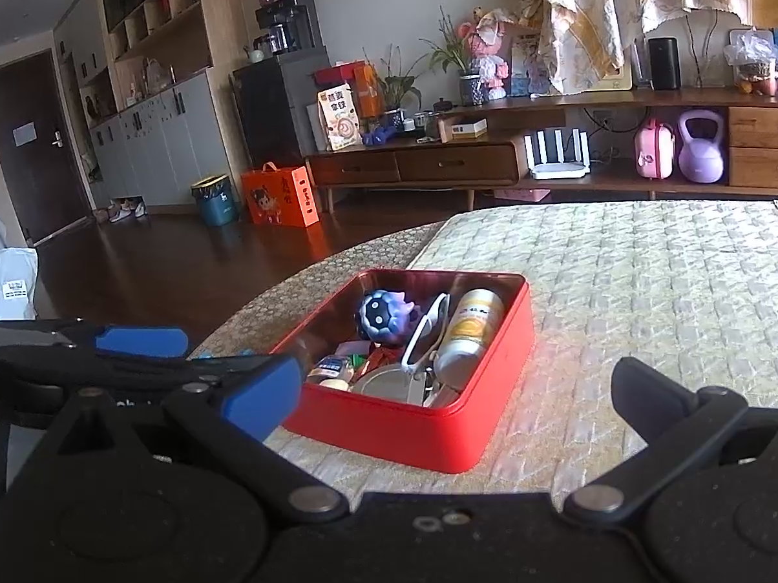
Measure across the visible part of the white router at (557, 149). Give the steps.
Actual size ≈ 21.2 cm
Opposite edges: (555, 128), (560, 178)
Apparent size = √((560 − 555)² + (178 − 128)²) = 50 px
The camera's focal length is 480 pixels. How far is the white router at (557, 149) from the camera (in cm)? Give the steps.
Distance from the camera = focal length × actual size ÷ apparent size = 480 × 21.2 ÷ 50 = 203.5 cm
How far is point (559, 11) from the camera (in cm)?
169.2
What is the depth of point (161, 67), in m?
3.050
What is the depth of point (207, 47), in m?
2.599
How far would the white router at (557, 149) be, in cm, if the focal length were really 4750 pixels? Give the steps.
Distance from the camera = focal length × actual size ÷ apparent size = 4750 × 21.2 ÷ 50 = 2014.0 cm
